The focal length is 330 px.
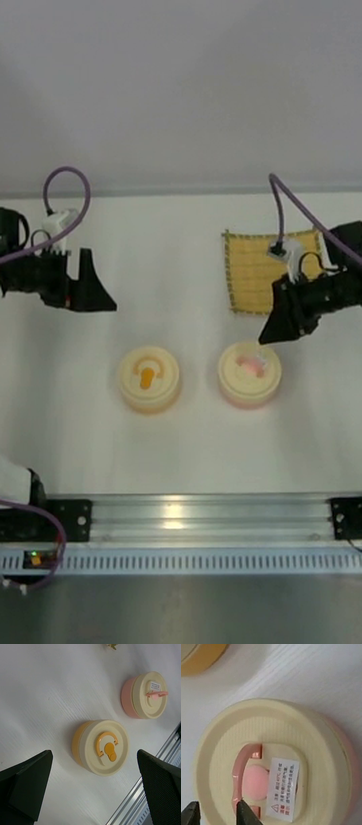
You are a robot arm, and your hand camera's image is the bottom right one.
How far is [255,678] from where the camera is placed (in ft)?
0.994

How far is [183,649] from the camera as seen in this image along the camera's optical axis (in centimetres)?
27.1

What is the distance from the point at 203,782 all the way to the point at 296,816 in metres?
0.081

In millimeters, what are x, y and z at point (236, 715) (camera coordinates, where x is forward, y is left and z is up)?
(238, 26, 13)

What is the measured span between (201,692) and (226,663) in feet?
0.127

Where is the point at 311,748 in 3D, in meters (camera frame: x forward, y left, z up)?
(0.213, -0.025, -0.009)

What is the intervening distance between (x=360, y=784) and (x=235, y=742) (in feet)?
0.332

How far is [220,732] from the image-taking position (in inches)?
9.69

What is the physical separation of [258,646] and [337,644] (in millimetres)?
70

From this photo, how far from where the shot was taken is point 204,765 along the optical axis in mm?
251

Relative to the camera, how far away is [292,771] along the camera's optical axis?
21.3cm

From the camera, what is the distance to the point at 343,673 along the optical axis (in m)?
0.270

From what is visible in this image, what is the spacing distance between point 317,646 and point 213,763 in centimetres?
12.6

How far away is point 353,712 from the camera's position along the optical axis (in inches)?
10.45

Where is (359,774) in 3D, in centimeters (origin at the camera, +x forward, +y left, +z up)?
(26.0, -6.6, -3.0)

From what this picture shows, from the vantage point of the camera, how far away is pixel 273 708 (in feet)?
0.734

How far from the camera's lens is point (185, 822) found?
0.110 meters

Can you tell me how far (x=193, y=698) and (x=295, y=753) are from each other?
0.526 feet
